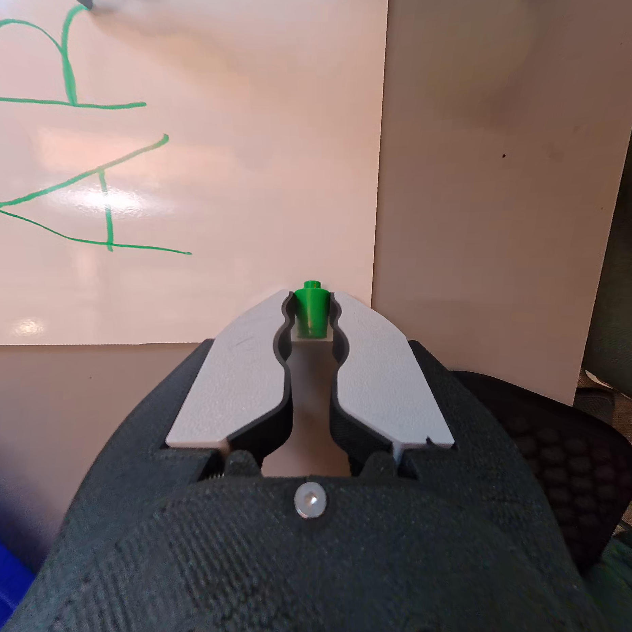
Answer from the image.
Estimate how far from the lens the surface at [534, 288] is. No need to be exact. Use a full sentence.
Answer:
The surface at [534, 288] lies at roughly 7 inches from the camera.
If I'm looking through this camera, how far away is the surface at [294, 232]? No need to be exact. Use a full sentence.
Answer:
In camera coordinates, the surface at [294, 232] has a depth of 6 inches.
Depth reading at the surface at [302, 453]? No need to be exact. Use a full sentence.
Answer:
Seen from the camera, the surface at [302, 453] lies at a depth of 7 inches.
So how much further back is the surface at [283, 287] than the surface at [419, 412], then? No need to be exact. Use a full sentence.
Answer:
Behind the surface at [419, 412], at a greater camera distance, sits the surface at [283, 287], by 3 inches.
